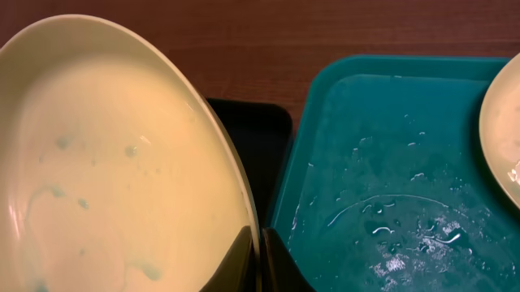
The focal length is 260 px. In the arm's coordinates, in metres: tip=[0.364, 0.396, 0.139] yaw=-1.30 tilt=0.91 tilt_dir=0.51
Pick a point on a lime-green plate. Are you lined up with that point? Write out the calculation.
Lime-green plate: pixel (106, 163)
Where the gripper would land, going straight down: (308, 258)
Offset right in the image ≈ -0.075 m
Offset up in the image ≈ 0.037 m
Image right, in the arm's axes = (cos(yaw), sin(yaw)) = (cos(-1.30), sin(-1.30)) = (0.267, -0.964)
Image up, in the arm's axes = (-sin(yaw), cos(yaw)) = (0.964, 0.267)
Move = offset right × image right + offset up × image up = -0.075 × (0.267, -0.964) + 0.037 × (0.964, 0.267) = (0.016, 0.082) m
New position = tip + move = (0.364, 0.396) + (0.016, 0.082) = (0.380, 0.478) m
Length of the move = √(0.016² + 0.082²) = 0.084 m
Lined up (within 0.02 m)? 0.084 ≥ 0.02, so no
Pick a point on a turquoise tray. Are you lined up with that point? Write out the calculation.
Turquoise tray: pixel (390, 163)
Where the gripper would land, going straight down: (308, 258)
Offset right in the image ≈ 0.078 m
Offset up in the image ≈ 0.077 m
Image right, in the arm's axes = (cos(yaw), sin(yaw)) = (cos(-1.30), sin(-1.30)) = (0.267, -0.964)
Image up, in the arm's axes = (-sin(yaw), cos(yaw)) = (0.964, 0.267)
Move = offset right × image right + offset up × image up = 0.078 × (0.267, -0.964) + 0.077 × (0.964, 0.267) = (0.095, -0.055) m
New position = tip + move = (0.364, 0.396) + (0.095, -0.055) = (0.459, 0.341) m
Length of the move = √(0.095² + (-0.055)²) = 0.110 m
Lined up (within 0.02 m)? 0.110 ≥ 0.02, so no
